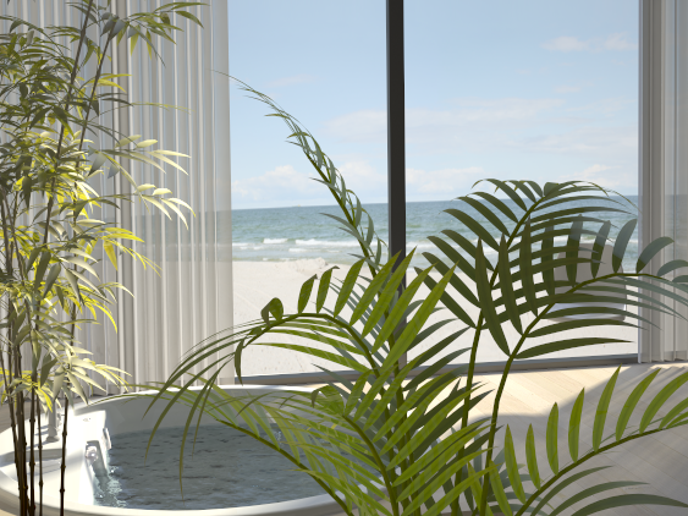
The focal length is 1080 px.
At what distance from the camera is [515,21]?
1550 cm

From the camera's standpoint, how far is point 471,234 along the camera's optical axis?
15.9m

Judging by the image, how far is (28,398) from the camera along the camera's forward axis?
506 cm

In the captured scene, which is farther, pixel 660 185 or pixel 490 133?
pixel 490 133

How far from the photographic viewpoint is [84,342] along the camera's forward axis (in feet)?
16.3

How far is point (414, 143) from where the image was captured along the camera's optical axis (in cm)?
1571

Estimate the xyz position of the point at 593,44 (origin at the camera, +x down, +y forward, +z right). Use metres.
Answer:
(-3.07, 15.47, 3.59)

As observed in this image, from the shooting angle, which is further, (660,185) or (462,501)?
(660,185)

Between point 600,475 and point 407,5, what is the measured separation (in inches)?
486

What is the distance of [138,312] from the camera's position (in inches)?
200

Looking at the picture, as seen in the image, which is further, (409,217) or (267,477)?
(409,217)

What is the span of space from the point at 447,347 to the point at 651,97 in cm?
1085

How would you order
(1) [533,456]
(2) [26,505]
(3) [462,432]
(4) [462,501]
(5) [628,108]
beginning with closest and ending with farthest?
1. (3) [462,432]
2. (1) [533,456]
3. (2) [26,505]
4. (4) [462,501]
5. (5) [628,108]

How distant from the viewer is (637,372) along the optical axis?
5524 millimetres

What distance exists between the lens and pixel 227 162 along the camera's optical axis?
501 cm

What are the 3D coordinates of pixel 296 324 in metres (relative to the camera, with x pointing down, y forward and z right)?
(0.09, 1.45, -0.06)

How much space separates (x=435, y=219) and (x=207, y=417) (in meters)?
11.5

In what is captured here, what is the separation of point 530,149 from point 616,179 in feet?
4.25

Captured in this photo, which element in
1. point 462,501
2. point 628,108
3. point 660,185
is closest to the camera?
point 462,501

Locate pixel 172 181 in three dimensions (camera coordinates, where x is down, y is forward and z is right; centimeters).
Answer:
(-35, 497, -79)

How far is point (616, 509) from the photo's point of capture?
3.60 m

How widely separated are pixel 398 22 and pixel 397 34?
0.06m

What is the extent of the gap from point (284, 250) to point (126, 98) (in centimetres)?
1083
